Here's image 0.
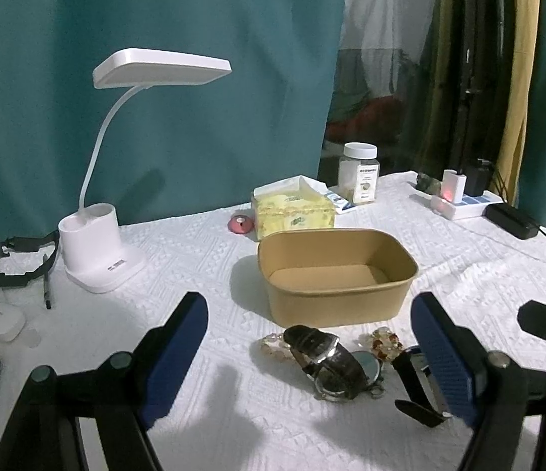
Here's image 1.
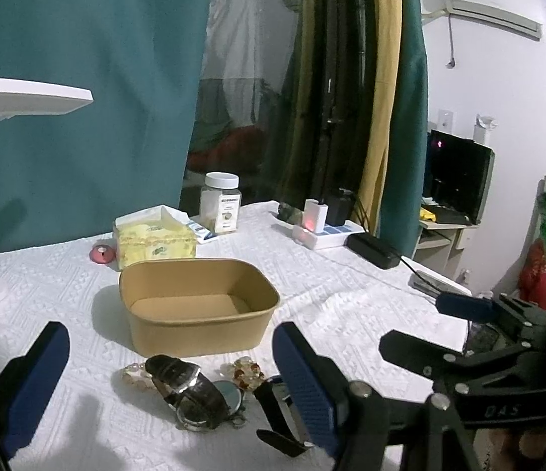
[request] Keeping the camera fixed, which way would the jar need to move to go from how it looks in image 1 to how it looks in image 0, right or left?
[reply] right
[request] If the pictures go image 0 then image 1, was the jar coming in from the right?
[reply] yes
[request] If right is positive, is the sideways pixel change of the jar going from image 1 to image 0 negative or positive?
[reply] positive
